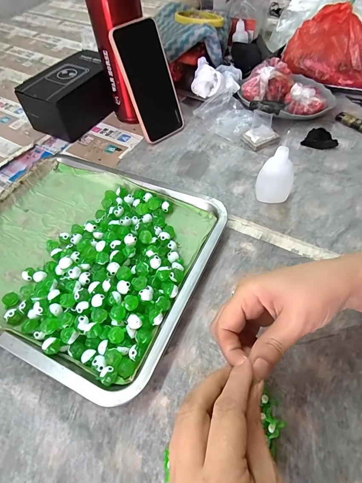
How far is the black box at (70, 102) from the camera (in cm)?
51.6
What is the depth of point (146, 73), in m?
0.434
